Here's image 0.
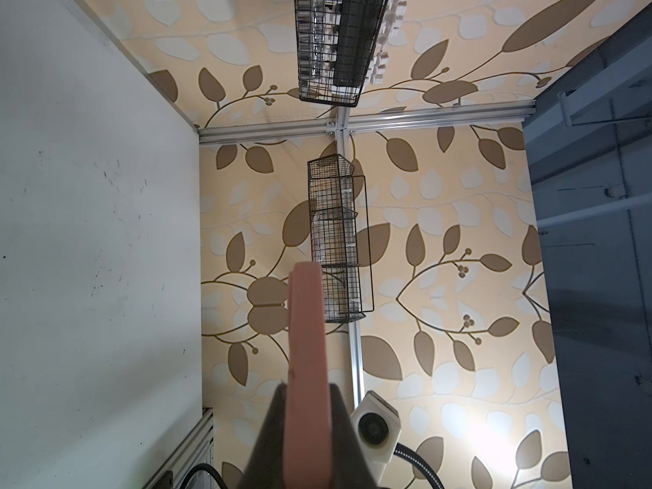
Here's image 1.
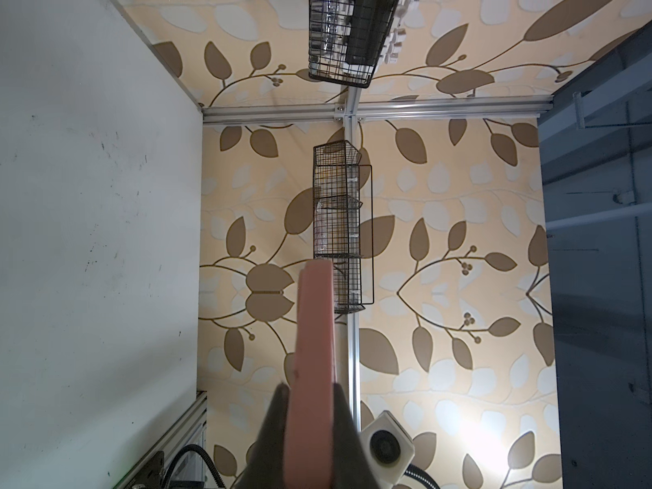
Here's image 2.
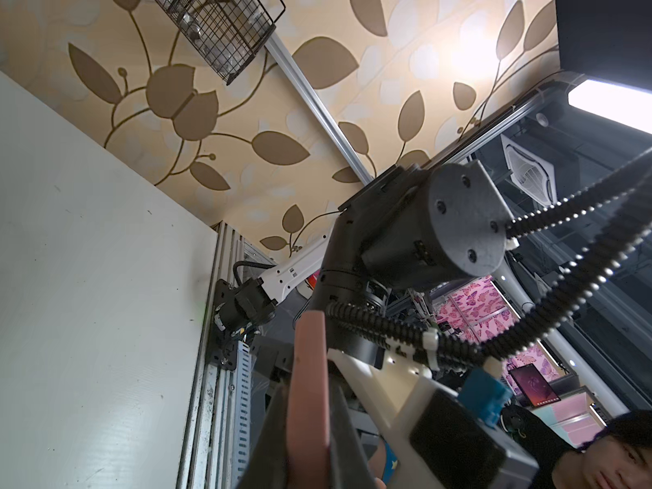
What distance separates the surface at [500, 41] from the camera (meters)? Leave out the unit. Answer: 0.662
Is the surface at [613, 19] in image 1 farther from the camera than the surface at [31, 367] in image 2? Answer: yep
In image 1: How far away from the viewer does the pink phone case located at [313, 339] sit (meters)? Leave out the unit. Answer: 0.081
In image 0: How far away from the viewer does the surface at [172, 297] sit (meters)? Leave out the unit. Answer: 0.571
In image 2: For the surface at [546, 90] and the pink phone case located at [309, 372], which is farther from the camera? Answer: surface at [546, 90]
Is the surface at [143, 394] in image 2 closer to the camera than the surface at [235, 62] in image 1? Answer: yep
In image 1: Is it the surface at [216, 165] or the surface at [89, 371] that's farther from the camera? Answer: surface at [216, 165]
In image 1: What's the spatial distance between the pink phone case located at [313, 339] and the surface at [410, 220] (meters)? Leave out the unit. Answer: 0.739
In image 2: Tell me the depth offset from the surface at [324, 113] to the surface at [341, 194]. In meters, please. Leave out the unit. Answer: 0.184
